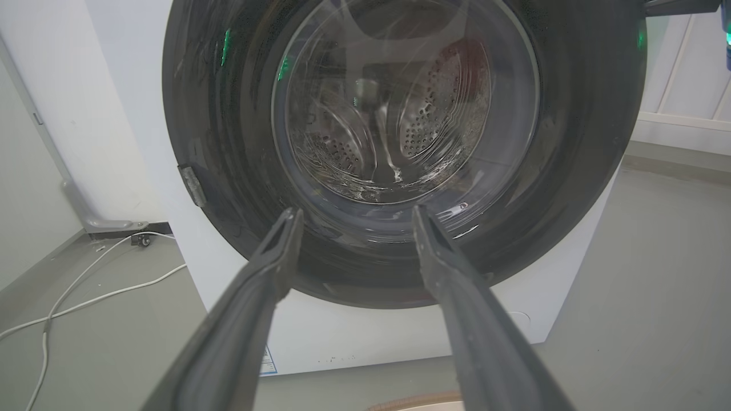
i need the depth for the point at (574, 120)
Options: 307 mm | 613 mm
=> 307 mm
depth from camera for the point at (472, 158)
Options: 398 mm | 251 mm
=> 398 mm
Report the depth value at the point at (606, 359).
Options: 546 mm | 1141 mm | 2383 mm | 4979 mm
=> 546 mm
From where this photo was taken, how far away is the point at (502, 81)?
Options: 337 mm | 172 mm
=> 337 mm
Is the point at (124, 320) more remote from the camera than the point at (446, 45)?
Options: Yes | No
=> Yes
